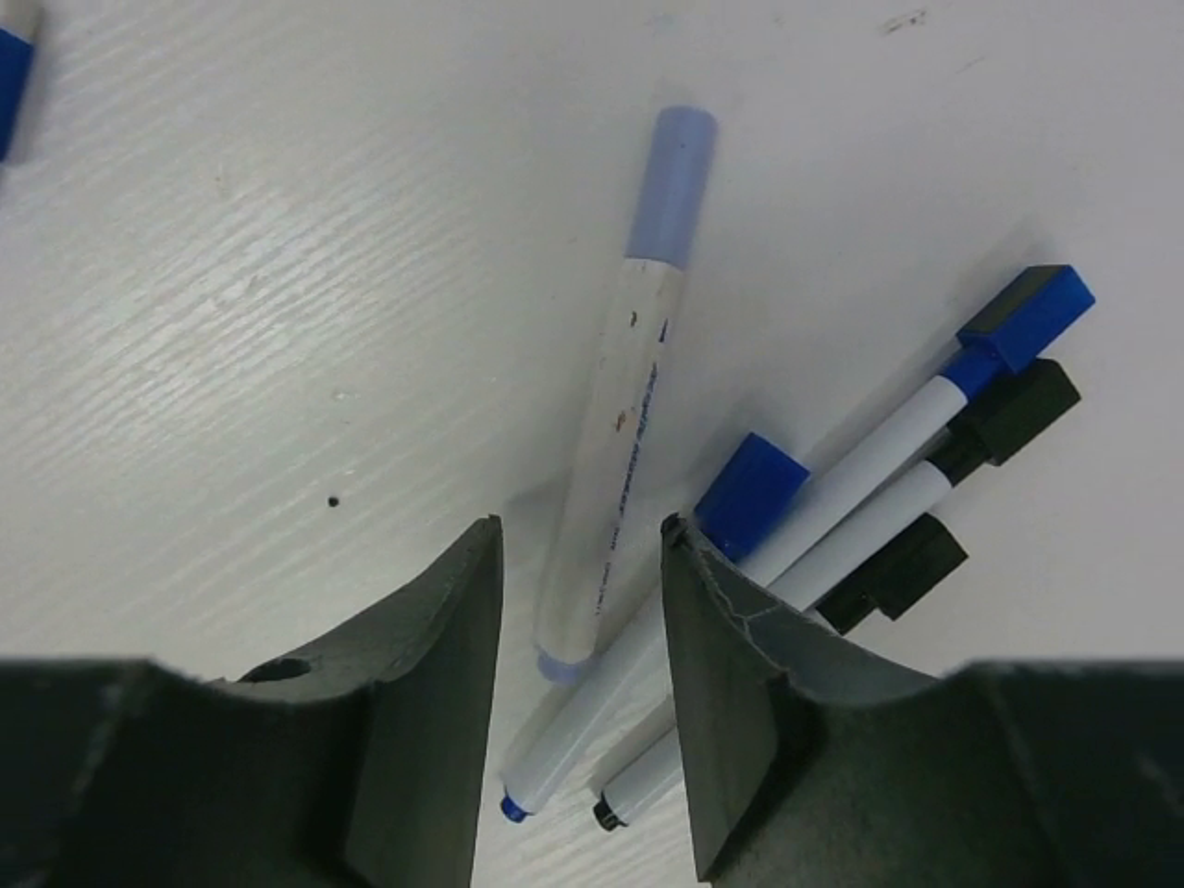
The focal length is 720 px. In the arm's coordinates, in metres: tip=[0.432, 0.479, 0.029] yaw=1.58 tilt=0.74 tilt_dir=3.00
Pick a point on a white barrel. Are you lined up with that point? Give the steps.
White barrel: pixel (602, 481)
Going straight down, the gripper lands at: (577, 516)
Error right in the image ≈ 0.005 m
Error up in the image ≈ 0.007 m
Image right, in the arm's axes = (cos(yaw), sin(yaw)) = (cos(1.58), sin(1.58)) = (-0.009, 1.000)
Image up, in the arm's axes = (-sin(yaw), cos(yaw)) = (-1.000, -0.009)
Move = error right * image right + error up * image up = 0.005 * (-0.009, 1.000) + 0.007 * (-1.000, -0.009) = (-0.007, 0.005) m
New position = tip + move = (0.432, 0.479) + (-0.007, 0.005) = (0.425, 0.484) m
Length of the move = sqrt((-0.007)^2 + 0.005^2) = 0.009 m
Lined up (within 0.02 m)? 0.009 < 0.02, so yes
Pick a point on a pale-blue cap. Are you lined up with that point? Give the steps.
Pale-blue cap: pixel (670, 182)
Going straight down, the gripper lands at: (577, 516)
Error right in the image ≈ 0.019 m
Error up in the image ≈ 0.070 m
Image right, in the arm's axes = (cos(yaw), sin(yaw)) = (cos(1.58), sin(1.58)) = (-0.009, 1.000)
Image up, in the arm's axes = (-sin(yaw), cos(yaw)) = (-1.000, -0.009)
Move = error right * image right + error up * image up = 0.019 * (-0.009, 1.000) + 0.070 * (-1.000, -0.009) = (-0.070, 0.018) m
New position = tip + move = (0.432, 0.479) + (-0.070, 0.018) = (0.362, 0.497) m
Length of the move = sqrt((-0.070)^2 + 0.018^2) = 0.072 m
Lined up (within 0.02 m)? 0.072 >= 0.02, so no
